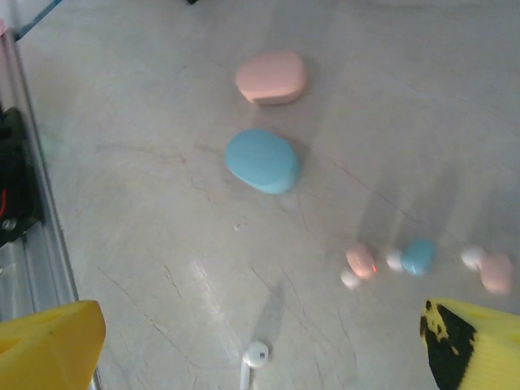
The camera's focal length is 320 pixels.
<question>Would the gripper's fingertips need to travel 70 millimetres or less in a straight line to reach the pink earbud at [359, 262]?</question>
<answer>No</answer>
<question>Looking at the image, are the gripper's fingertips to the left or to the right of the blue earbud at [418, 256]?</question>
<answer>left</answer>
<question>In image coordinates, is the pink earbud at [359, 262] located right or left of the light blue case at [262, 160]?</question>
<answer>right</answer>
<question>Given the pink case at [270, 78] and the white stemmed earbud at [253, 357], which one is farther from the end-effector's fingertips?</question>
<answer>pink case</answer>
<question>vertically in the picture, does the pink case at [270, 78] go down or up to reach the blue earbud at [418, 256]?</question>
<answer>down</answer>
